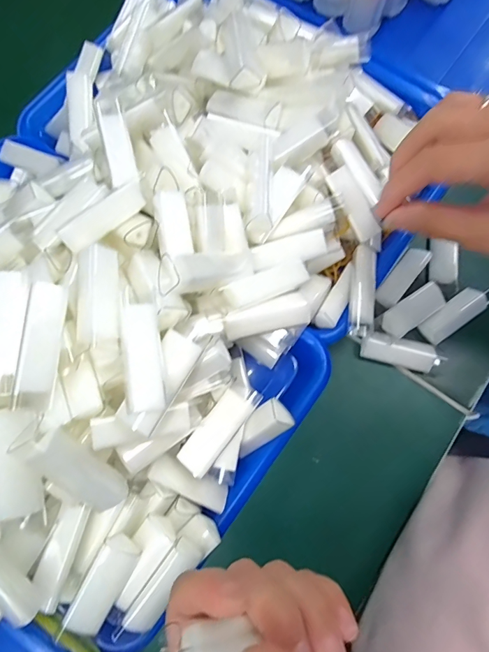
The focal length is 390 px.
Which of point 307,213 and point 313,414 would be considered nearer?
point 307,213

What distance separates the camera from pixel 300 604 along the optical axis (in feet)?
0.55

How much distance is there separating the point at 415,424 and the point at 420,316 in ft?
0.29

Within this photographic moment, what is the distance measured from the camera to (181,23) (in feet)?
1.09

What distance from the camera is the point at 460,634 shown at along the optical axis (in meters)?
0.19

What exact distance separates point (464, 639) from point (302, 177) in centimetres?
27.9

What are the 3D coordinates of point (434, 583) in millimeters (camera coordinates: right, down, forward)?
(106, 144, 217)

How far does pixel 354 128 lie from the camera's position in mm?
295

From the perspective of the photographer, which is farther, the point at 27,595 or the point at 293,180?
the point at 293,180

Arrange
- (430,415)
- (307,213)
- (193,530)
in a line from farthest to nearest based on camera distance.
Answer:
(430,415)
(307,213)
(193,530)

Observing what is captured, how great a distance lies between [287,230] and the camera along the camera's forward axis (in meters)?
0.27

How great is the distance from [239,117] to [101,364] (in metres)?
0.20

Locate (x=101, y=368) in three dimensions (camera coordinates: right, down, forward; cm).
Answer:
(-7.9, 2.3, 21.5)

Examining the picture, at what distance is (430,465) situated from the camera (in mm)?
314

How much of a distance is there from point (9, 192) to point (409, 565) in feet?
1.24

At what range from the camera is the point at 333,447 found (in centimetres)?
32.7

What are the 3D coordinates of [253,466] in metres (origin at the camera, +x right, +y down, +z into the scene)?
(0.006, 0.096, 0.267)

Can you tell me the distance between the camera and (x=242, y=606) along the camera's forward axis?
5.73 inches

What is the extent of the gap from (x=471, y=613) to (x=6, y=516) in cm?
23.9

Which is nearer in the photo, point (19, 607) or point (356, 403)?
point (19, 607)

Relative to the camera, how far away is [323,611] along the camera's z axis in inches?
6.61

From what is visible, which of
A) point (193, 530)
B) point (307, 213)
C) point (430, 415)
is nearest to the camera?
point (193, 530)

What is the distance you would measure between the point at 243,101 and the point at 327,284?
15.2cm
